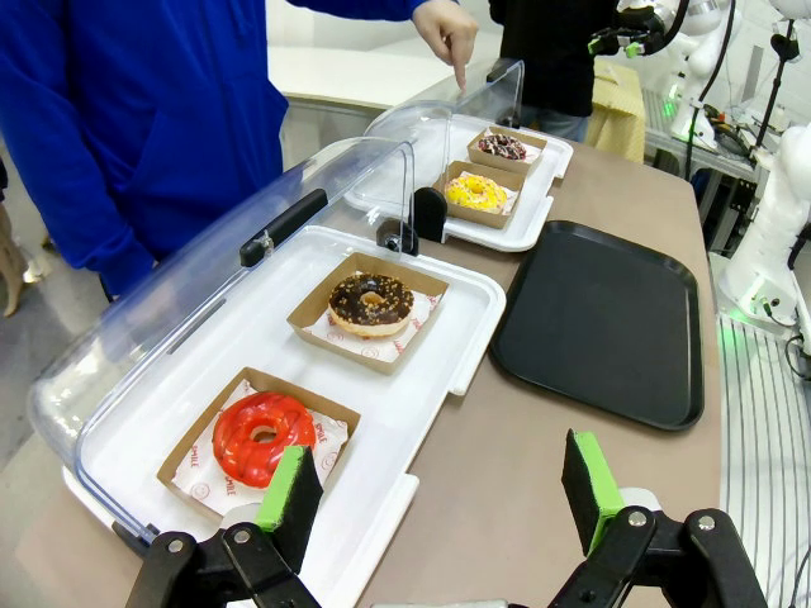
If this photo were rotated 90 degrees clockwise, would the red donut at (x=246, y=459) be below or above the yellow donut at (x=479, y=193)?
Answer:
above
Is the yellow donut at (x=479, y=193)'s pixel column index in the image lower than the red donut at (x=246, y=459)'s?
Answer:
no
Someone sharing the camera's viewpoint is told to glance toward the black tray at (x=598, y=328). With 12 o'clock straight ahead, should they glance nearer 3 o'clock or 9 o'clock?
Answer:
3 o'clock
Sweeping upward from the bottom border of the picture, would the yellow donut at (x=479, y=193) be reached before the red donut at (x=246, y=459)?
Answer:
no
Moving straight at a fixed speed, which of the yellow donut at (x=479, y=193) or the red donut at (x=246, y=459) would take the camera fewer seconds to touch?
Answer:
the red donut
